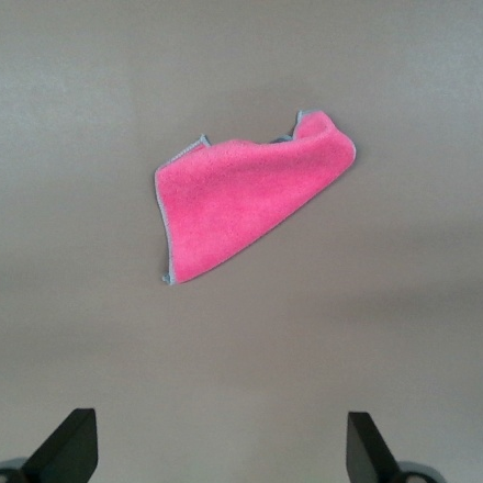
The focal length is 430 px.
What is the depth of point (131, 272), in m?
0.542
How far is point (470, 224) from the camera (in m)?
0.530
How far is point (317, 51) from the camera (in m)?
0.482
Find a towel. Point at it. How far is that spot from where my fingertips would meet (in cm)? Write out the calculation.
Where the fingertips would meet: at (226, 419), depth ≈ 16.4 cm
Towel: at (225, 192), depth ≈ 51.2 cm
Forward = object depth - fingertip depth = 51.2 - 16.4 = 34.8 cm
Right of the fingertips ≈ -2.4 cm
Down from the fingertips ≈ -14.7 cm
Total distance = √(forward² + right² + down²) = √(34.8² + (-2.4)² + (-14.7)²) = 37.9 cm
